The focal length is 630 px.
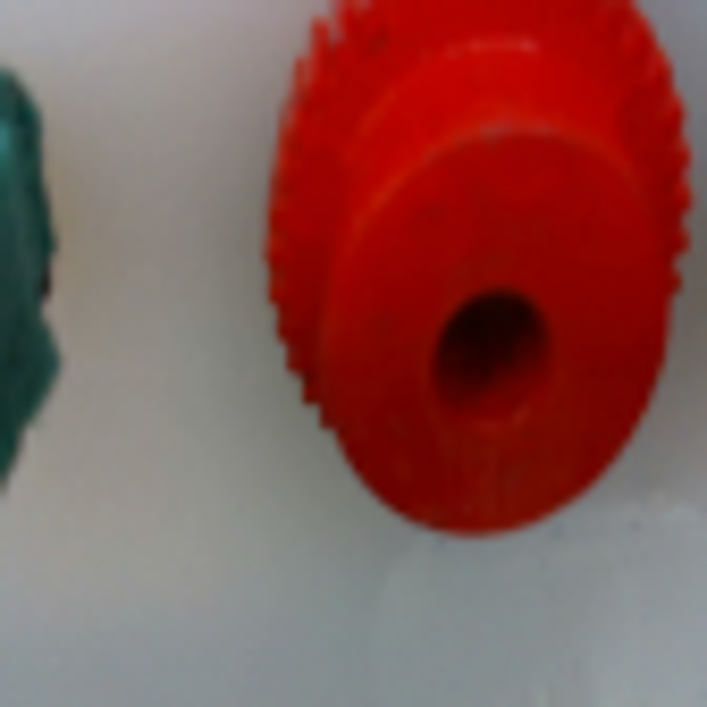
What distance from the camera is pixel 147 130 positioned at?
0.846ft

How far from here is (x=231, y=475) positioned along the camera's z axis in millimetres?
313

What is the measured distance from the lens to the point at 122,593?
0.351 meters

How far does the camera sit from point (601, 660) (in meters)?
0.337

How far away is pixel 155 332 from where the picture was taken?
0.292m

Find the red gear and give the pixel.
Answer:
[467, 273]

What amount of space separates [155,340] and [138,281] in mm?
30

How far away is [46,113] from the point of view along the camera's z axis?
0.260 m

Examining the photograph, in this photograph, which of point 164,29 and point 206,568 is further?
point 206,568

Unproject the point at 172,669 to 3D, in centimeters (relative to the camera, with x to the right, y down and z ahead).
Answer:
(-11.8, 20.1, 36.8)

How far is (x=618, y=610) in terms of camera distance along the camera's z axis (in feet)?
1.075

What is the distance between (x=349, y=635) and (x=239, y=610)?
64mm

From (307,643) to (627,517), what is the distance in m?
0.193

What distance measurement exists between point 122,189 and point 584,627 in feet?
1.096

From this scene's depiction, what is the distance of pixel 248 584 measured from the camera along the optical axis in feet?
1.101

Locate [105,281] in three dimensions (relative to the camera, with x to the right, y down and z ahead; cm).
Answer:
(-12.0, -3.5, 28.7)
